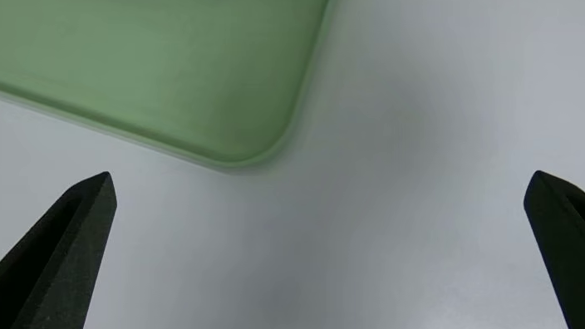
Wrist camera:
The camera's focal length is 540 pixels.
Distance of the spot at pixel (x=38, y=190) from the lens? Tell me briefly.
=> The spot at pixel (x=38, y=190) is at a depth of 0.31 m.
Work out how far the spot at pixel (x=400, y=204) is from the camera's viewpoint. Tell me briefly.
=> The camera is separated from the spot at pixel (x=400, y=204) by 0.27 m.
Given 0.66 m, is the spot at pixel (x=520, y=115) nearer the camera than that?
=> Yep
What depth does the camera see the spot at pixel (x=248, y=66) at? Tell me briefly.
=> The z-distance from the camera to the spot at pixel (x=248, y=66) is 0.29 m.
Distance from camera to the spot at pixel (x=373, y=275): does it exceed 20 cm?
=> Yep
